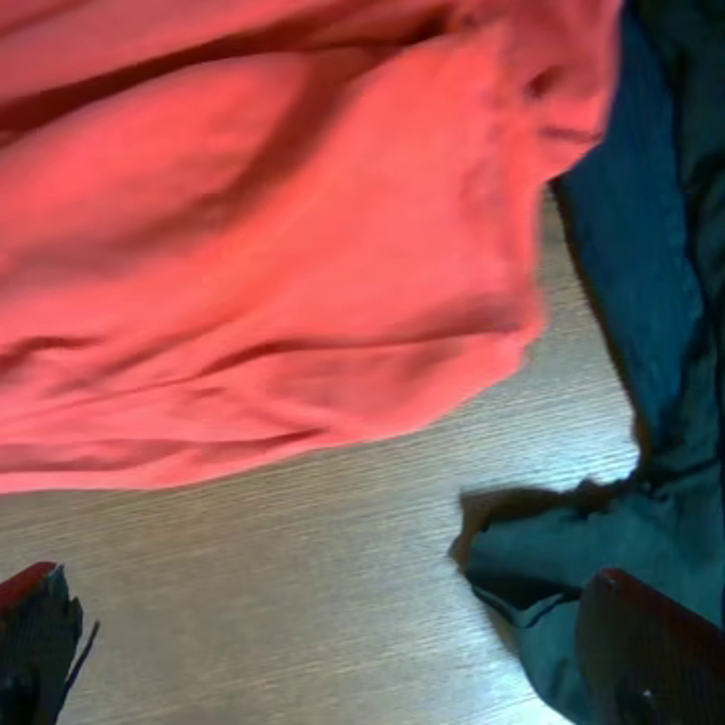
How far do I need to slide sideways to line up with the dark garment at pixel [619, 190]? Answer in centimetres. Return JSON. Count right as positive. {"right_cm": 12.8}
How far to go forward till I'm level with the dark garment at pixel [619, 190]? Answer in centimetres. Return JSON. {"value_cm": 22.1}
